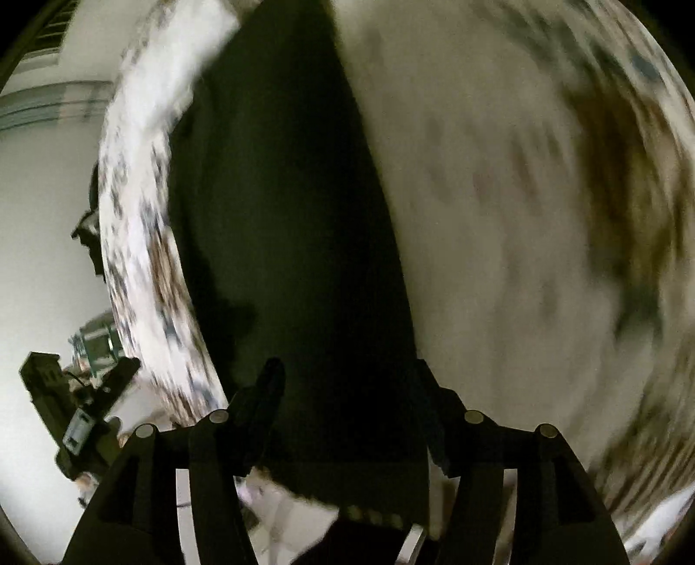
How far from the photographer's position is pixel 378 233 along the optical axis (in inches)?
7.37

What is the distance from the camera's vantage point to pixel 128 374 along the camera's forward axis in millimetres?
267

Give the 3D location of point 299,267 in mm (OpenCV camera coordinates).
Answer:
(-38, -22, 206)

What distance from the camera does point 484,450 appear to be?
0.061 meters

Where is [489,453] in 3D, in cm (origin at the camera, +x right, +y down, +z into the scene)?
(4.0, 4.6, 5.9)

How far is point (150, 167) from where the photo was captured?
33.9cm

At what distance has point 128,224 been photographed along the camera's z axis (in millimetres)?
431

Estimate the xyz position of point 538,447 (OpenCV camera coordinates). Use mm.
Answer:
(57, 46, 55)

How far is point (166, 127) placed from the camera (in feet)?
0.976

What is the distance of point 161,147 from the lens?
12.21 inches

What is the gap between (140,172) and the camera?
0.362 m

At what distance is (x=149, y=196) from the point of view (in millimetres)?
355
